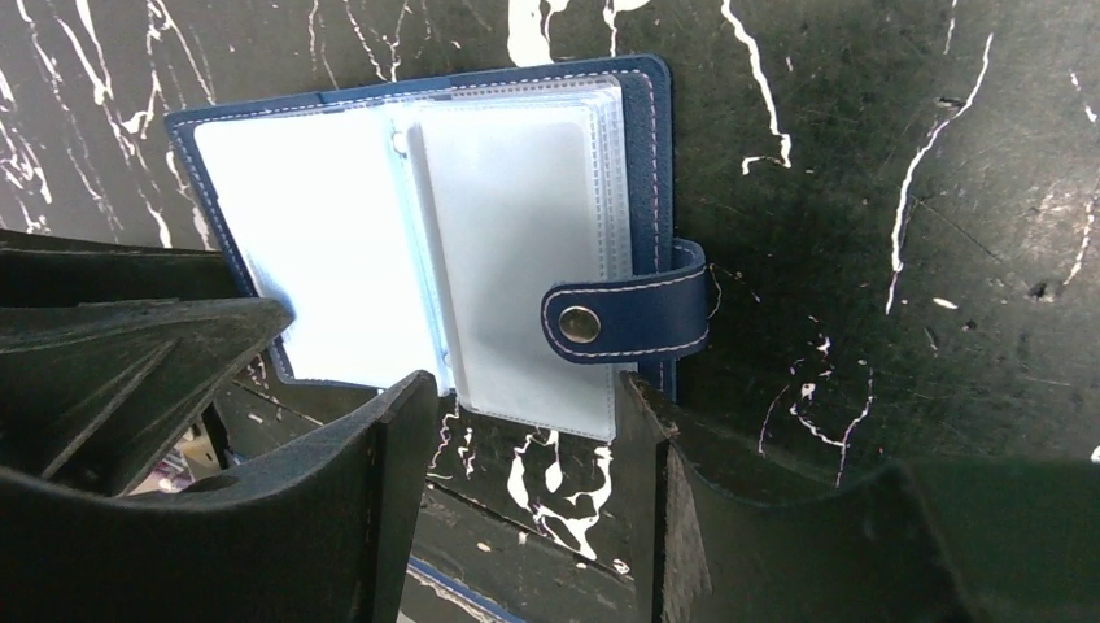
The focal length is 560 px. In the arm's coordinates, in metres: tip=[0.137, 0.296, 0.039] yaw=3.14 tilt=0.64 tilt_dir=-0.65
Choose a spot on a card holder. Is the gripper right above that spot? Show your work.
Card holder: at (441, 208)
Spot straight below the gripper: (549, 357)
Gap right in the picture: about -0.032 m
Gap up in the picture: about 0.039 m
Picture right, in the arm's axes = (cos(yaw), sin(yaw)) = (cos(3.14), sin(3.14)) = (-1.000, 0.002)
Picture up, in the arm's axes = (-sin(yaw), cos(yaw)) = (-0.002, -1.000)
Move = gap right * picture right + gap up * picture up = -0.032 * (-1.000, 0.002) + 0.039 * (-0.002, -1.000) = (0.032, -0.039) m
Target = tip + move = (0.137, 0.296) + (0.032, -0.039) = (0.169, 0.257) m
Length of the move = sqrt(0.032^2 + (-0.039)^2) = 0.050 m
Lined up (within 0.02 m)? 0.050 >= 0.02, so no
